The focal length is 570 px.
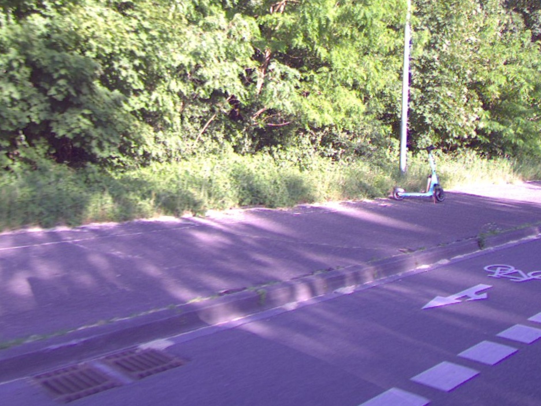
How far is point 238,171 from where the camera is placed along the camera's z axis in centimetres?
1119

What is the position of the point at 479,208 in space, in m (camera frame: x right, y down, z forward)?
(4.25, 0.05, 12.98)

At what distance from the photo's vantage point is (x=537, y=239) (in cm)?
1031

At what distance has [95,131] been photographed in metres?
8.57

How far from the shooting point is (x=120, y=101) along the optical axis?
932 centimetres

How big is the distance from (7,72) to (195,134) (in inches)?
256

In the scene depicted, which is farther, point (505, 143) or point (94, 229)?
point (505, 143)

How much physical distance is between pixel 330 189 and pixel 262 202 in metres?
2.03

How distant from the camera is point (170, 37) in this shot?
29.2ft

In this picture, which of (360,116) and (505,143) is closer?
(360,116)

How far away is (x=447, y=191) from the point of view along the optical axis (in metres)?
15.4

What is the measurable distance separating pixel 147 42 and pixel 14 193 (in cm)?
317

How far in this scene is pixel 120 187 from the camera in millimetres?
8976

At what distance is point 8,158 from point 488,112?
59.3 feet

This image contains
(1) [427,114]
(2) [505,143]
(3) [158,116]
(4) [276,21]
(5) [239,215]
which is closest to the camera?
(5) [239,215]

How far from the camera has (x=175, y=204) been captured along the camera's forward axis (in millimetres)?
9188

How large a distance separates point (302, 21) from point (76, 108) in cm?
504

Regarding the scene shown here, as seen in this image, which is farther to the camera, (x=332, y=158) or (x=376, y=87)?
(x=376, y=87)

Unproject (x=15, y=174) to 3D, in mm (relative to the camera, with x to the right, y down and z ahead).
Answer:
(-4190, -429, 8945)

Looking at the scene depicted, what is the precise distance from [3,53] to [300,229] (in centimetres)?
507

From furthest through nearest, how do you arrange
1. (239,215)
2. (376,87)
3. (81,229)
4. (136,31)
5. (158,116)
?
(376,87) > (158,116) > (239,215) > (136,31) > (81,229)

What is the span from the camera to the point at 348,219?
33.7 feet

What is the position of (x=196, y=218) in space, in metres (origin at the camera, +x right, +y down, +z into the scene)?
(-1.17, 0.23, 9.03)
